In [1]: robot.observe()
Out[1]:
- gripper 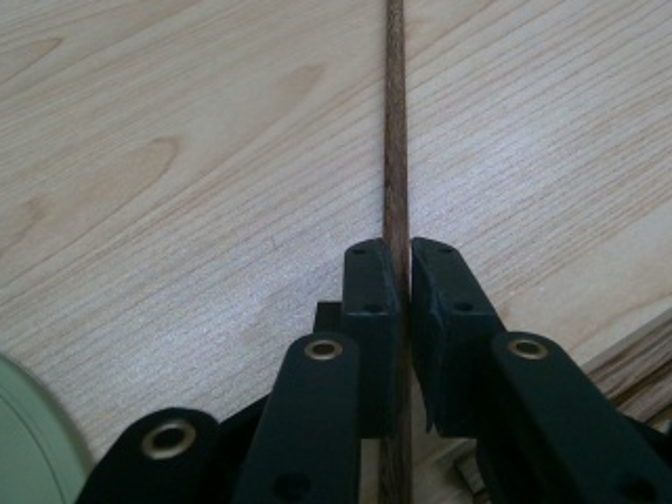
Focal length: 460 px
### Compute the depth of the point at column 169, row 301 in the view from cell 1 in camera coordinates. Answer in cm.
11.7 centimetres

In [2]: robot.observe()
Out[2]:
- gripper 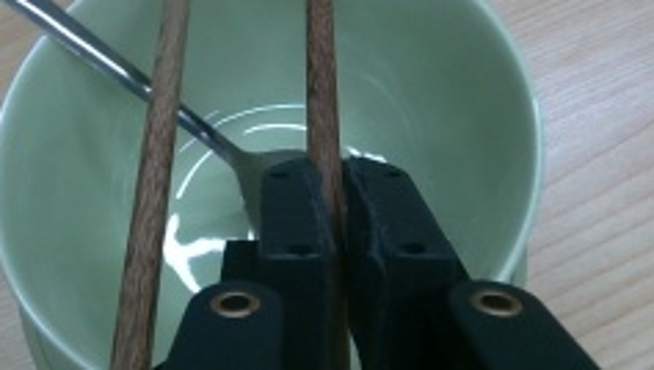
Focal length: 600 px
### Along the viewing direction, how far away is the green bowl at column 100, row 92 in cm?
15.6 centimetres

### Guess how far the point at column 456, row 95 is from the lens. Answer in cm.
15.6 centimetres

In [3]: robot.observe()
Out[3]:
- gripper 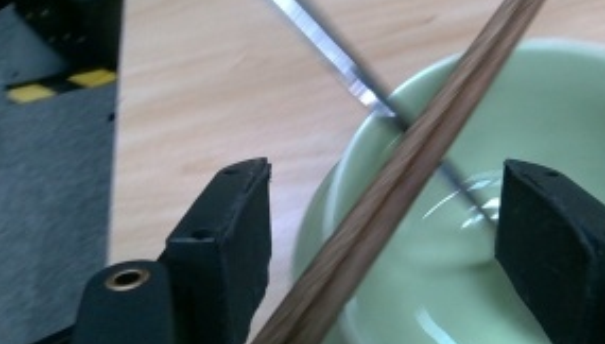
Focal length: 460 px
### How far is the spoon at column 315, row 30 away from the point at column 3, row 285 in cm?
105.6 centimetres

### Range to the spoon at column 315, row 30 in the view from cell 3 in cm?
13.3 centimetres

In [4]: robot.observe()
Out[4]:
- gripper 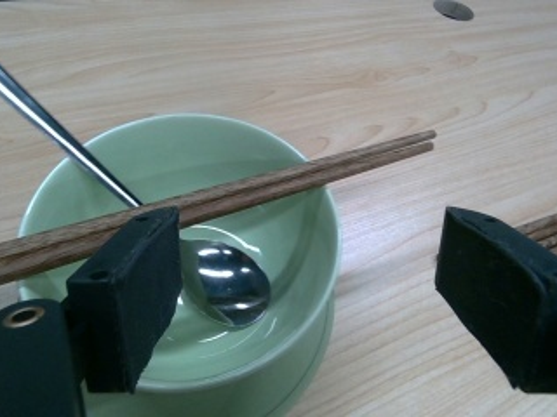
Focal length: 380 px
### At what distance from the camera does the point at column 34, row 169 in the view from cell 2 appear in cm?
13.6 centimetres

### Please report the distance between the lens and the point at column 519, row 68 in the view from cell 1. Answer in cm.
13.8 centimetres

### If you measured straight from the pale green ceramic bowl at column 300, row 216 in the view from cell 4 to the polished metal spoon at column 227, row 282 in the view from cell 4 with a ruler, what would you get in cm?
4.6 centimetres

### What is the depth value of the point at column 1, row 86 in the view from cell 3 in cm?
122.1 centimetres

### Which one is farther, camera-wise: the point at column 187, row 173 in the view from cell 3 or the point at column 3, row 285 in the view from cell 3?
The point at column 3, row 285 in the view from cell 3

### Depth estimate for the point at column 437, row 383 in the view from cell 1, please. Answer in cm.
7.8 centimetres

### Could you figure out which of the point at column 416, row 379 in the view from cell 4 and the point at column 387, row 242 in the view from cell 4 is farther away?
The point at column 387, row 242 in the view from cell 4

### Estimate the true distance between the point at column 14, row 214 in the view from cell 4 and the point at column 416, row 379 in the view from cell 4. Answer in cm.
23.7 centimetres

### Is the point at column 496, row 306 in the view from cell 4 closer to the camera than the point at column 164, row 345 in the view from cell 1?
Yes

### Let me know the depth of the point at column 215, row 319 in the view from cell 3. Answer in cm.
7.5 centimetres

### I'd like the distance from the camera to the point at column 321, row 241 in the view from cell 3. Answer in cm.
19.5 centimetres

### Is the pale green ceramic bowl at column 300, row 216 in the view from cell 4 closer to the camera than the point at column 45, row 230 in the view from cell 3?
Yes

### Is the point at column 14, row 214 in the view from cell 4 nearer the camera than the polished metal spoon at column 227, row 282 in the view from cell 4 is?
No

